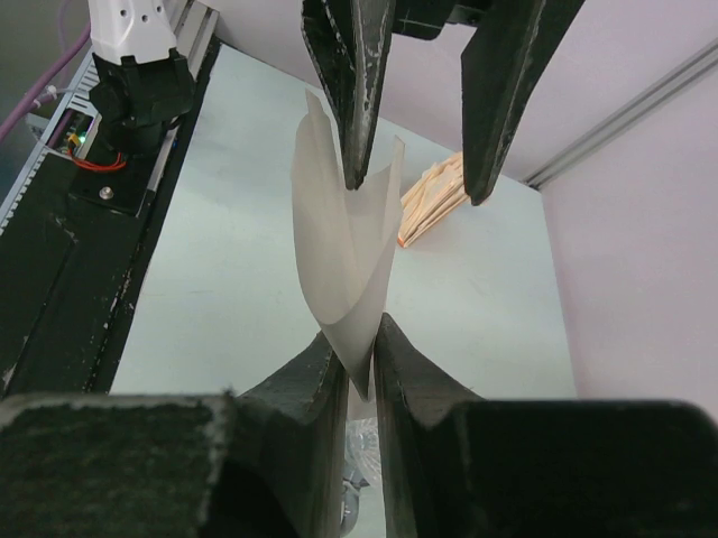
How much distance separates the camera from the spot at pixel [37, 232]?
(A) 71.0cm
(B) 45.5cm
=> B
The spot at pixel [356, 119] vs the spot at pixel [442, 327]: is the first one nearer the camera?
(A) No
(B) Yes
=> B
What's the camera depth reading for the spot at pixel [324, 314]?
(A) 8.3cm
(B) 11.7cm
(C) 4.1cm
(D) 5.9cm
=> B
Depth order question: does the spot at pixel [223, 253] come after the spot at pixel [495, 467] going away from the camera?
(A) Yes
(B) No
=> A
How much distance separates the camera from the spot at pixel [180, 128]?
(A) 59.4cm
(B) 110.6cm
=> A
